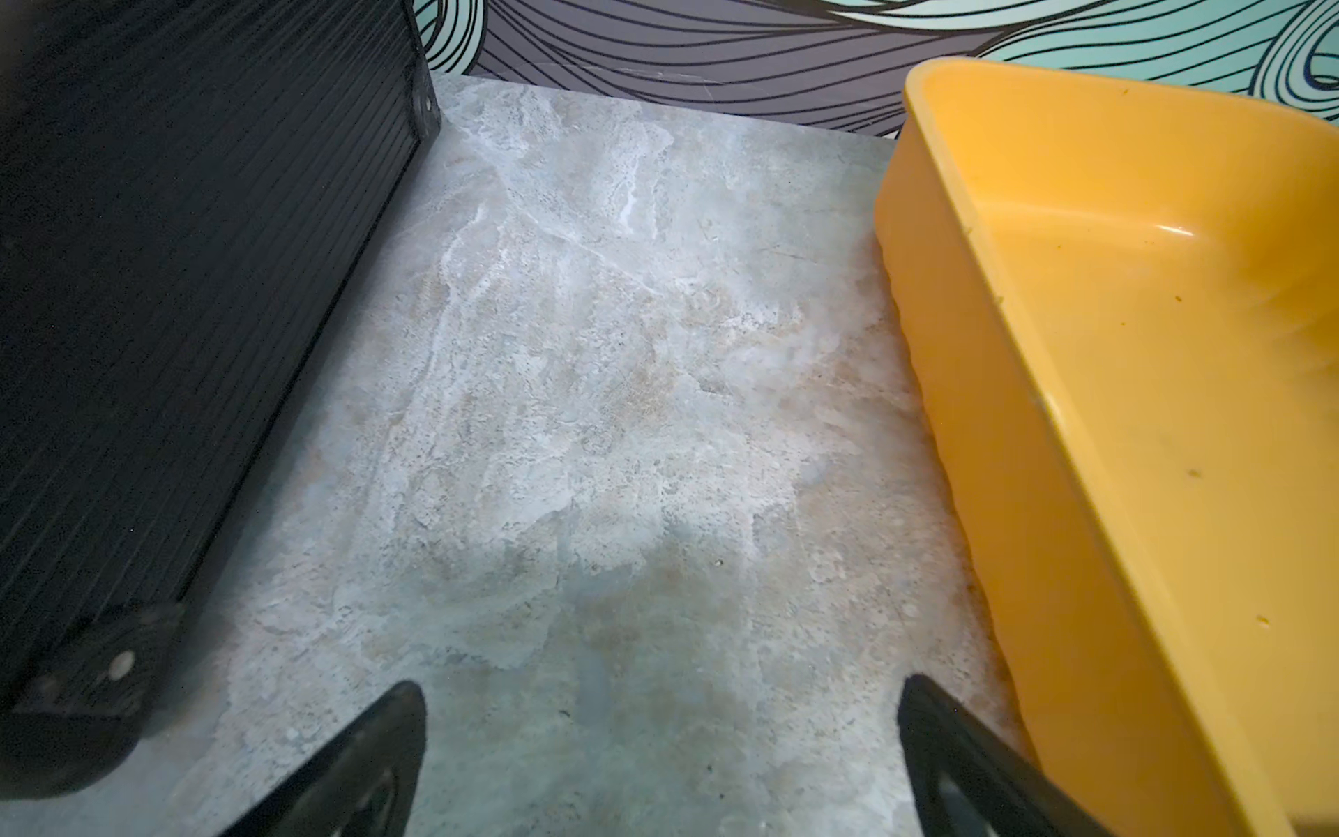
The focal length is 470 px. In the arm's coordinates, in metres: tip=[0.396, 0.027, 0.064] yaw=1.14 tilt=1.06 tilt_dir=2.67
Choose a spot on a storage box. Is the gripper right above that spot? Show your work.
Storage box: pixel (1158, 435)
Spot straight below the gripper: (649, 717)
Gap right in the image ~ 0.232 m
Gap up in the image ~ 0.104 m
Image right, in the arm's axes = (cos(yaw), sin(yaw)) = (cos(1.14), sin(1.14)) = (0.418, 0.909)
Image up, in the arm's axes = (-sin(yaw), cos(yaw)) = (-0.909, 0.418)
Move = gap right * image right + gap up * image up = 0.232 * (0.418, 0.909) + 0.104 * (-0.909, 0.418) = (0.002, 0.254) m
Target = tip + move = (0.396, 0.027) + (0.002, 0.254) = (0.398, 0.281) m
Length of the move = sqrt(0.002**2 + 0.254**2) = 0.254 m
Lined up (within 0.02 m)? 0.254 >= 0.02, so no
